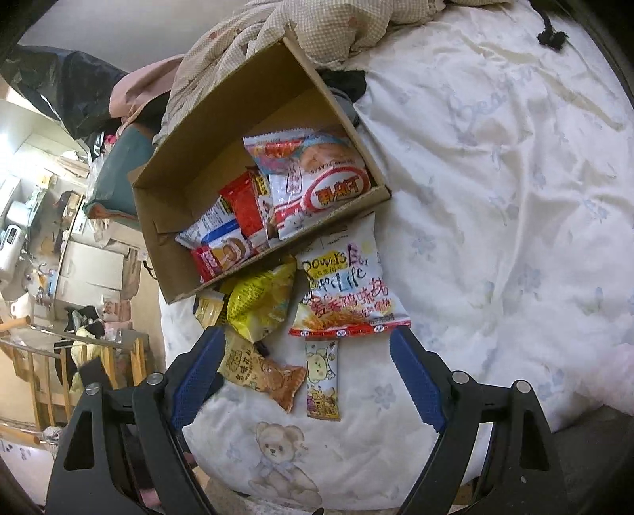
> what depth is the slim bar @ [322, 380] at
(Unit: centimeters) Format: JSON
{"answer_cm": 21.6}
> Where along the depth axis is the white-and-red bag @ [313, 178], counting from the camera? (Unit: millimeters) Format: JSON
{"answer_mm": 211}
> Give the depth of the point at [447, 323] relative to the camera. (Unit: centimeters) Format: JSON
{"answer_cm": 17.5}
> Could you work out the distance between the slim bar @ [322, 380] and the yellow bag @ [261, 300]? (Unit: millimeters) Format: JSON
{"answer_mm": 98}
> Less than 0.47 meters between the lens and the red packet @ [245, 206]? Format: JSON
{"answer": true}
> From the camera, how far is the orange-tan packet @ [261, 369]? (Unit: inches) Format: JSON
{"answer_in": 9.8}
